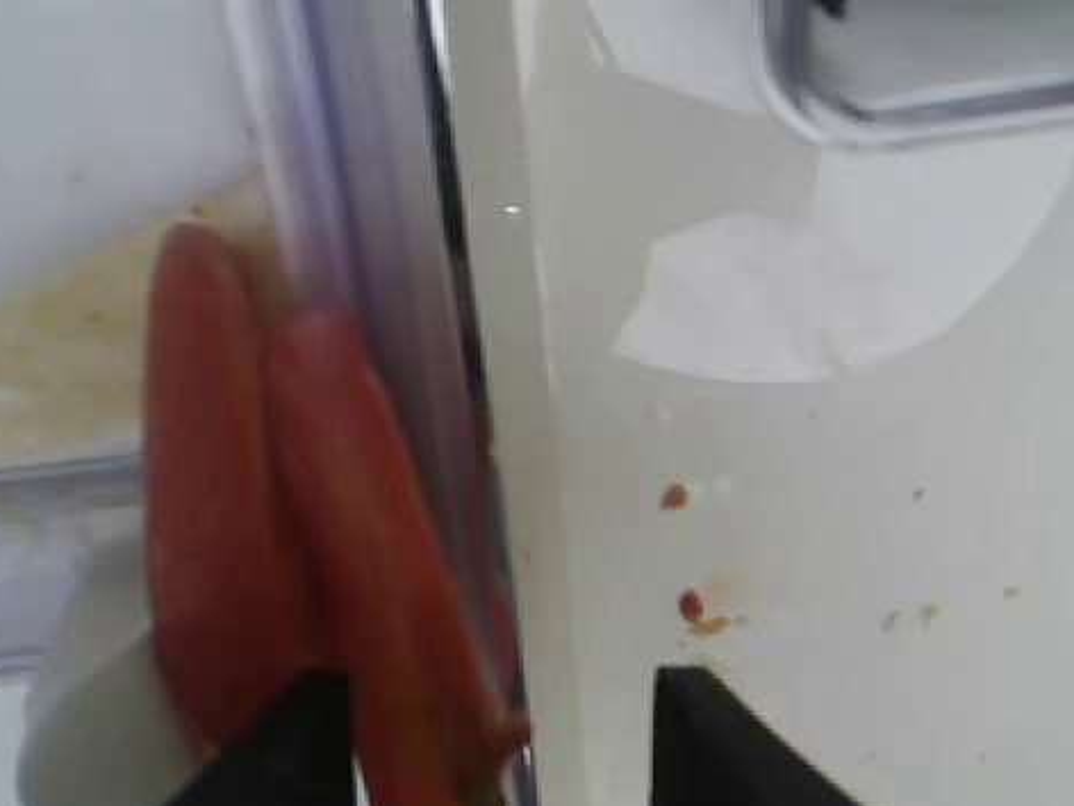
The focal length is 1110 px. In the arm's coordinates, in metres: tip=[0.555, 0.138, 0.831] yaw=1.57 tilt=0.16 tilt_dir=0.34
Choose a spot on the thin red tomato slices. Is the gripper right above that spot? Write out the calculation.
Thin red tomato slices: pixel (408, 661)
Going straight down, the gripper lands at: (506, 750)
Gap right in the picture ≈ -0.010 m
Gap up in the picture ≈ 0.016 m
Picture right, in the arm's axes = (cos(yaw), sin(yaw)) = (cos(1.57), sin(1.57)) = (0.001, 1.000)
Picture up, in the arm's axes = (-sin(yaw), cos(yaw)) = (-1.000, 0.001)
Move = gap right * picture right + gap up * picture up = -0.010 * (0.001, 1.000) + 0.016 * (-1.000, 0.001) = (-0.016, -0.010) m
Target = tip + move = (0.555, 0.138) + (-0.016, -0.010) = (0.539, 0.128) m
Distance to move = sqrt((-0.016)^2 + (-0.010)^2) = 0.019 m
Lined up (within 0.02 m)? 0.019 < 0.02, so yes
